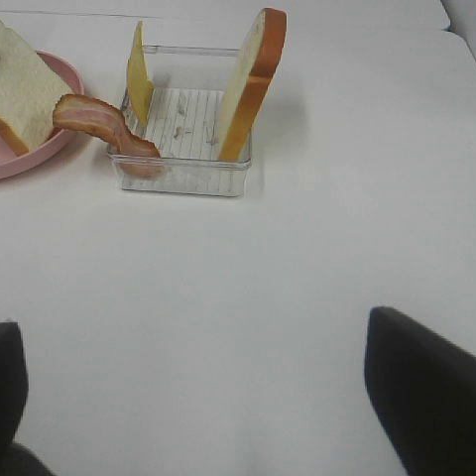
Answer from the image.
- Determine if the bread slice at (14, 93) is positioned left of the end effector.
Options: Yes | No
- Yes
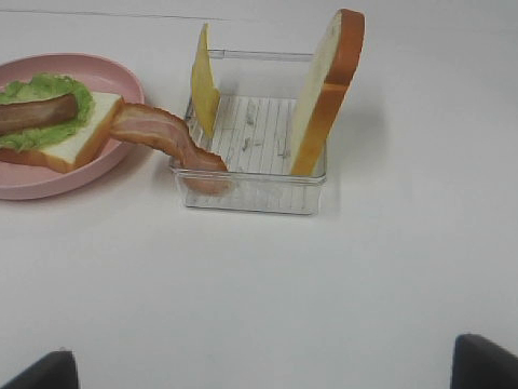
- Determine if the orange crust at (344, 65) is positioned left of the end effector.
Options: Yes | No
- No
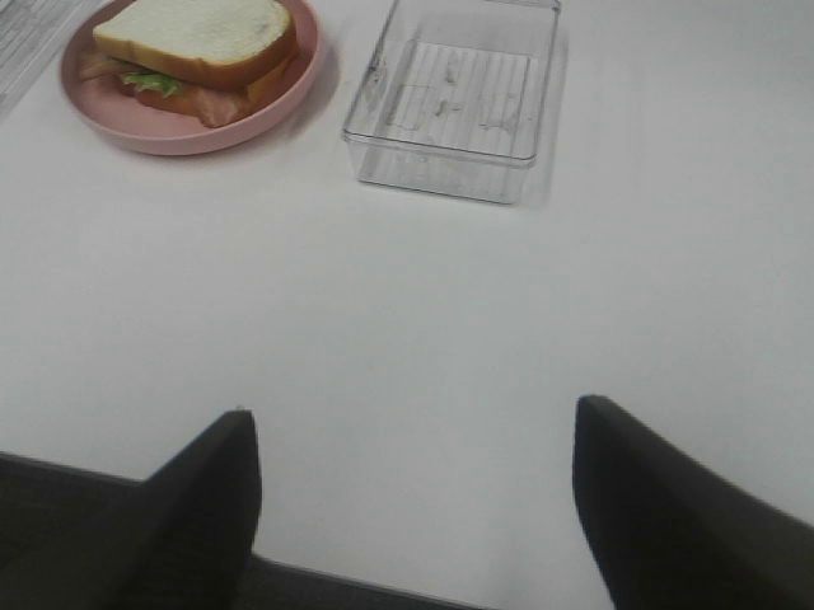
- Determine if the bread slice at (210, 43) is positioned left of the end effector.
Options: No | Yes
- Yes
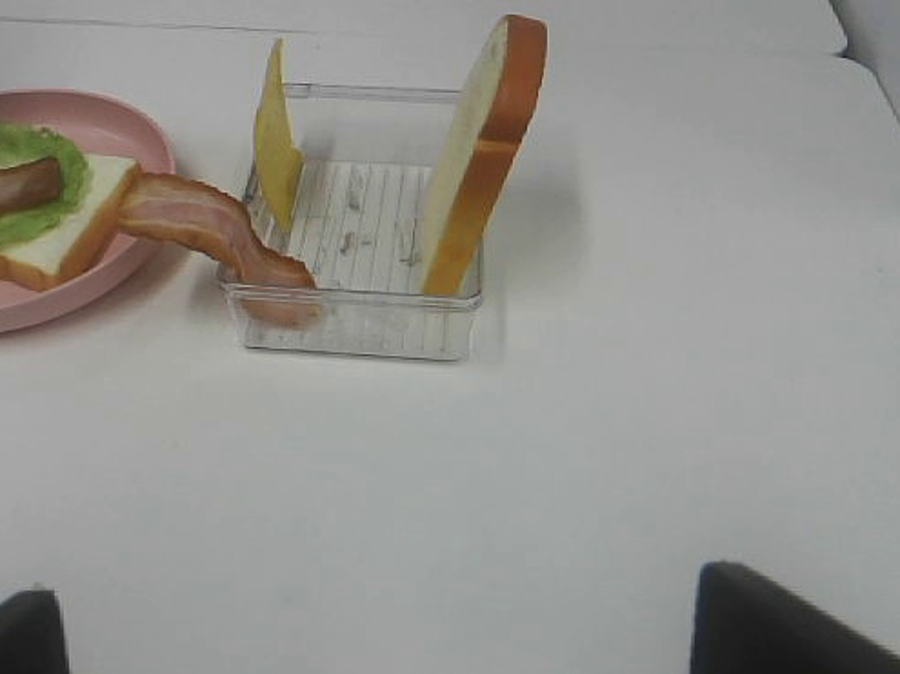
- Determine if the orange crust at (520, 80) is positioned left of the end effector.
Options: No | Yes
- No
